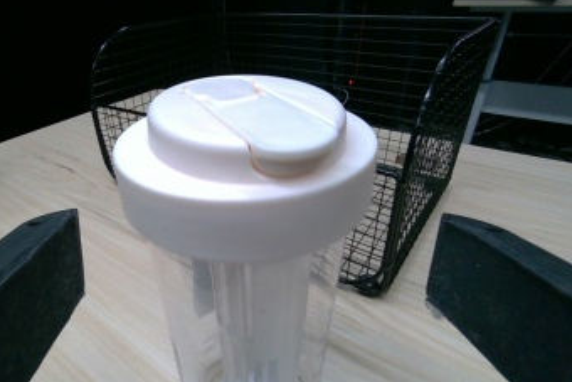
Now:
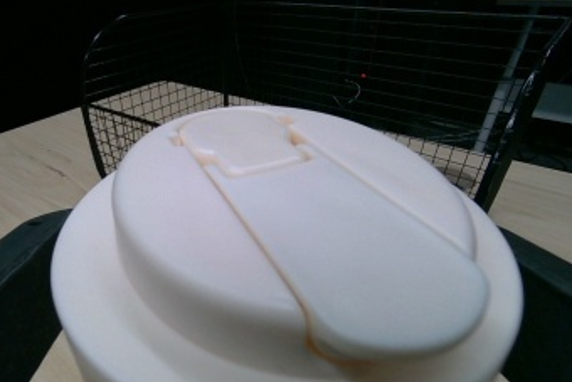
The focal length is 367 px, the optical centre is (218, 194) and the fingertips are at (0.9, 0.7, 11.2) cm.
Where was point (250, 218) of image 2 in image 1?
[225, 118]
